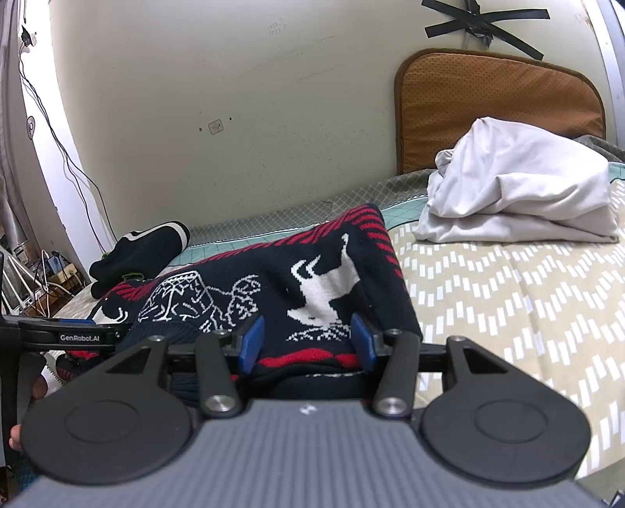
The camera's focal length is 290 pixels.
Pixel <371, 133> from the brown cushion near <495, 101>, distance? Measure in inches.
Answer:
6.6 inches
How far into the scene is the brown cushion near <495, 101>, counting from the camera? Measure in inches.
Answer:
9.6 inches
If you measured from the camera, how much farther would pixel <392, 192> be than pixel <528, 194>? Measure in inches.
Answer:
7.8 inches
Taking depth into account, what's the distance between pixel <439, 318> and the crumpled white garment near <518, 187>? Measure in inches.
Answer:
4.7 inches
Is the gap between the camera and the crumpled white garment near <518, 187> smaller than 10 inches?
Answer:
yes
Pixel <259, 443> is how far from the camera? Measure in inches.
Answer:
1.8 inches
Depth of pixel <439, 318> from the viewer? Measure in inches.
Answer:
5.8 inches
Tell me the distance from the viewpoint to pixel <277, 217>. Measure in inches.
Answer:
17.9 inches
